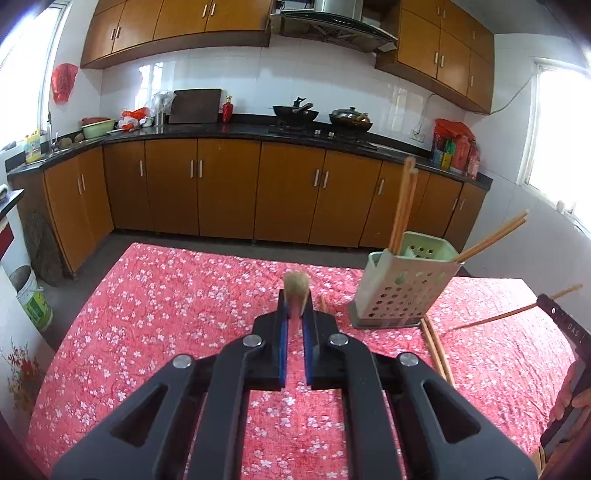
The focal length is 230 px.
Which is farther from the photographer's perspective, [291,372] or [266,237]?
[266,237]

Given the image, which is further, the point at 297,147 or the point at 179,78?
the point at 179,78

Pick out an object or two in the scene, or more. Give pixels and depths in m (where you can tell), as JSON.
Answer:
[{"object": "red floral tablecloth", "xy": [166, 314], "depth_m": 0.282}, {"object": "white bucket", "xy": [33, 299]}, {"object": "chopstick", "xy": [296, 286], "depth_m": 0.095}, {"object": "pale green perforated utensil holder", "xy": [401, 284], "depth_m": 0.271}]

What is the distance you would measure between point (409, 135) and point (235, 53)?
1675 mm

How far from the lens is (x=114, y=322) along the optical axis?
23.8 cm

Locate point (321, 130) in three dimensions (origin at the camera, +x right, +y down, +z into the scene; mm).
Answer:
(191, -778, 1456)

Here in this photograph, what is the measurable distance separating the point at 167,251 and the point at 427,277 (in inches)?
17.76

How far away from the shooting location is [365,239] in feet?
5.35

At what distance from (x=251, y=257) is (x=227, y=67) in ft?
4.93

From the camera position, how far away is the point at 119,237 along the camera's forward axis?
4.409 ft

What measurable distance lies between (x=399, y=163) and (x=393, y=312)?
130.6 cm

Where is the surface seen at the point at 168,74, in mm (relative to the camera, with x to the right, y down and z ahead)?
(-1055, -1396, 1290)

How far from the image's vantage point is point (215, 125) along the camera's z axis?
1392mm

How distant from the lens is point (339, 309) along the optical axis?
35.0cm

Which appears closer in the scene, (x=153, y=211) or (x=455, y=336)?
(x=455, y=336)

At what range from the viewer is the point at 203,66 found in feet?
4.30

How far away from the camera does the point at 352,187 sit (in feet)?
4.56

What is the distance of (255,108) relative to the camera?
5.094 feet
